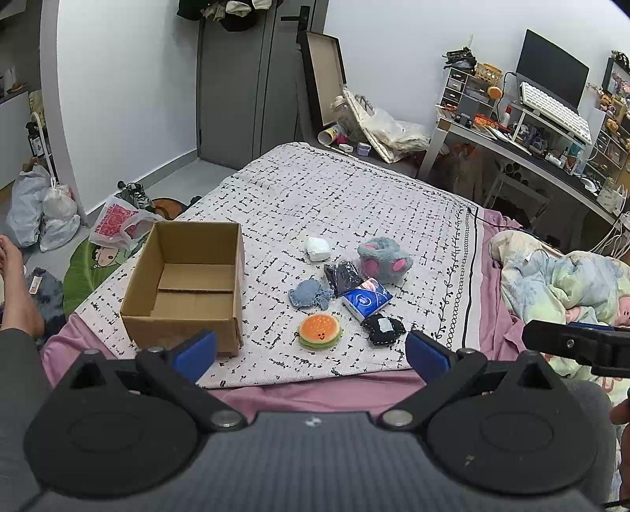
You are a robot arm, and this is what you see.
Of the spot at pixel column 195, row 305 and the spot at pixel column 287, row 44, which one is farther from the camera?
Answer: It's the spot at pixel column 287, row 44.
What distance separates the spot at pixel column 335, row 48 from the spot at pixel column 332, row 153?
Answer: About 62.9 centimetres, straight-line.
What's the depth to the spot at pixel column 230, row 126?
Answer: Its depth is about 157.9 centimetres.
